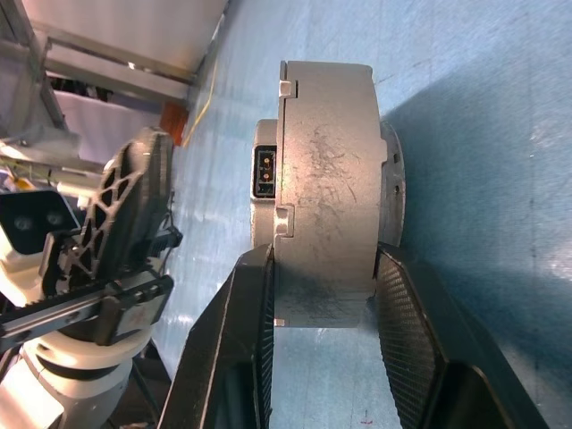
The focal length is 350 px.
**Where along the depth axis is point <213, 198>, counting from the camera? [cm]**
49.7 cm

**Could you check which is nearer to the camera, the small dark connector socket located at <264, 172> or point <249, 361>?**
point <249, 361>

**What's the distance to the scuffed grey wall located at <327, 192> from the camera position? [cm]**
8.8 cm

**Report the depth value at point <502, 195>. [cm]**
9.6 cm

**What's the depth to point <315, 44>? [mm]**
242 mm

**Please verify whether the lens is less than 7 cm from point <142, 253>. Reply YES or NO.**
NO

